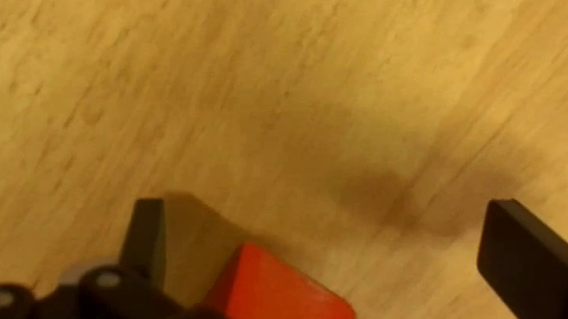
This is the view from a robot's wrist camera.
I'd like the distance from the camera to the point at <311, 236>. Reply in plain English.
The camera's distance to the point at <311, 236> comes out to 17.3 centimetres.

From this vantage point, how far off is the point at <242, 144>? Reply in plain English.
The camera's distance to the point at <242, 144> comes out to 16.6 centimetres.

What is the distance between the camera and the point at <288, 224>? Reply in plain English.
From where the picture was taken, the point at <288, 224> is about 17.1 centimetres away.

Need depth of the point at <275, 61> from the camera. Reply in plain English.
The point at <275, 61> is at a depth of 16.4 centimetres.

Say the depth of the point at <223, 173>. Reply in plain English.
Along the camera's viewing axis, the point at <223, 173> is 16.6 centimetres out.

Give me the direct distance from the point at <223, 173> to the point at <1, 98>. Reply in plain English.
Between the point at <223, 173> and the point at <1, 98>, the distance is 6.3 centimetres.

